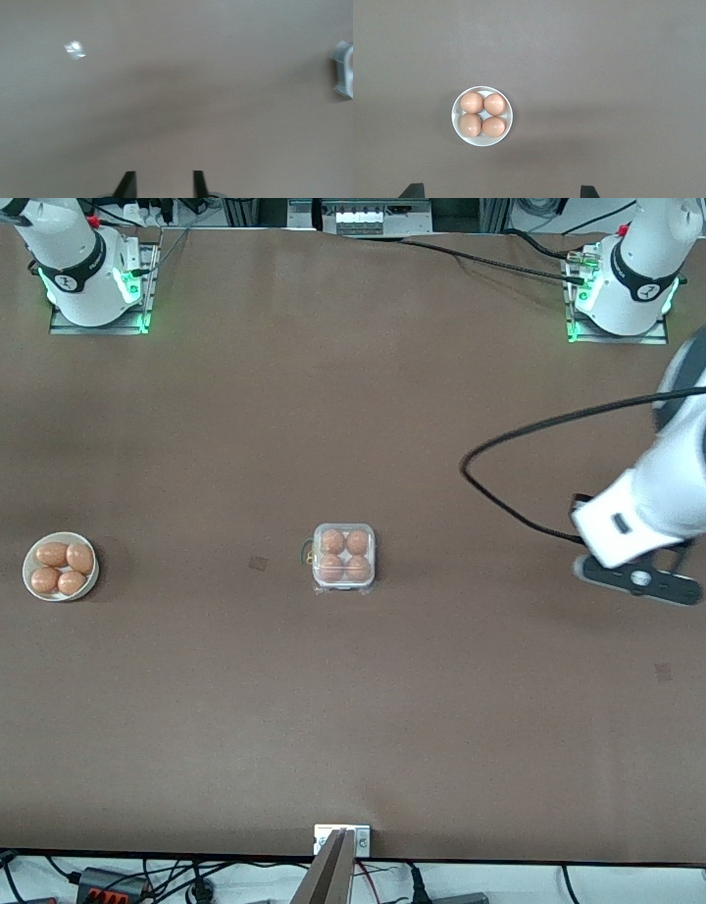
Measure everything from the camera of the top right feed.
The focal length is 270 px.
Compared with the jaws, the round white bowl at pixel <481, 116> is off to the left.
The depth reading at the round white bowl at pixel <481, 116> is fifty-four centimetres.
